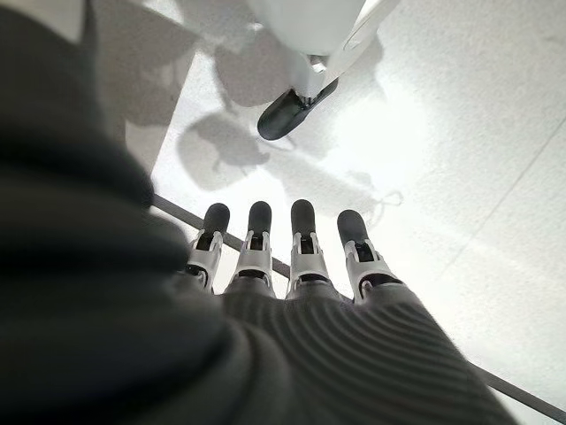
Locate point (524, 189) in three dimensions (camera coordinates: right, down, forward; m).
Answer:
(0.499, -0.044, 0.496)

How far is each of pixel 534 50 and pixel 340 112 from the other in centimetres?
34.1

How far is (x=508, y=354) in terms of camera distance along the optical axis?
0.573 m

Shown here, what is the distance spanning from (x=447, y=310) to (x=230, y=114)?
2.073ft

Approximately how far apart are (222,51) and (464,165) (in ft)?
1.714

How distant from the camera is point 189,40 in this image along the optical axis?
1.765 ft

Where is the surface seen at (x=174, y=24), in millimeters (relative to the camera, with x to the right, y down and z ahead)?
(-175, -383, 535)

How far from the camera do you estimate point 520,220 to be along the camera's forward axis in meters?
0.508

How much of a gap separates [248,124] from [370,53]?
26.0 cm

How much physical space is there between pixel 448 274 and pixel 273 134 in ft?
1.542

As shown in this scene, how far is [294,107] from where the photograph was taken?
19.08 inches

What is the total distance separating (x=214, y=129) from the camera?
1.875 ft

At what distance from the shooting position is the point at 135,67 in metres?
0.570

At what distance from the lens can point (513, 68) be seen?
0.458m

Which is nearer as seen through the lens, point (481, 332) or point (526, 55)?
point (526, 55)

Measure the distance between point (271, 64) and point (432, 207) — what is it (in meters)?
0.428

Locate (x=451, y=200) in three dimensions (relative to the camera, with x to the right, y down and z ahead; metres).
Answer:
(0.376, -0.026, 0.524)

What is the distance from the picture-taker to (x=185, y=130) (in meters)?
0.584

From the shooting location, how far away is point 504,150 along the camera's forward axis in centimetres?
48.8
